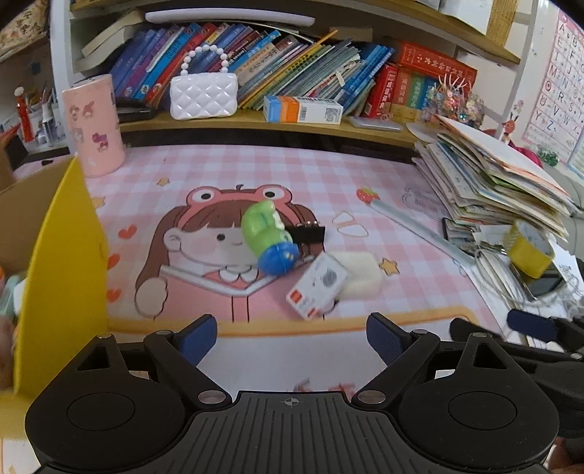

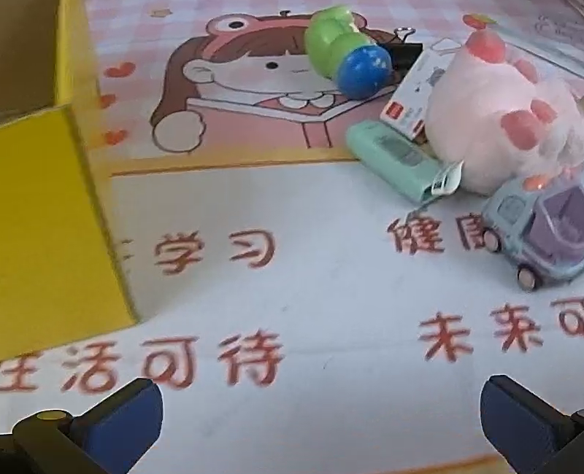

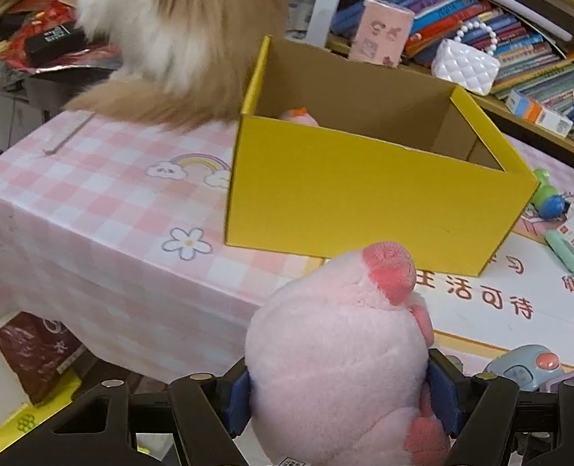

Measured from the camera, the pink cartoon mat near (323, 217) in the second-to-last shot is 298 mm away.
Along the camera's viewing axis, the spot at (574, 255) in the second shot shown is 241 mm out.
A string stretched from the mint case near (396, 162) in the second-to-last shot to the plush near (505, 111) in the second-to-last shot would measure 70 mm.
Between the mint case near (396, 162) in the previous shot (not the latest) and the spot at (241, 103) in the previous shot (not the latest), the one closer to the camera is the mint case near (396, 162) in the previous shot (not the latest).
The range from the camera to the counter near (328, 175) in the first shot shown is 433 mm.
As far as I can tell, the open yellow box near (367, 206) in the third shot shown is 312 mm from the camera.
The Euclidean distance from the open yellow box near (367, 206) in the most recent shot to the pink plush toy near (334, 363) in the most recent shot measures 215 mm.
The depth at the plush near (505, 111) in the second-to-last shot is 259 mm.
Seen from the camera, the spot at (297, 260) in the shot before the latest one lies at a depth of 276 mm.
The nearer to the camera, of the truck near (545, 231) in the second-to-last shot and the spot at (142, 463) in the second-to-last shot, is the spot at (142, 463) in the second-to-last shot.
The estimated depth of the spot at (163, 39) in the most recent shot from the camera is 425 mm.
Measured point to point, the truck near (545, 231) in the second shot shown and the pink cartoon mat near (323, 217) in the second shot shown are 119 mm apart.
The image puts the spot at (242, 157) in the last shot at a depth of 279 mm.
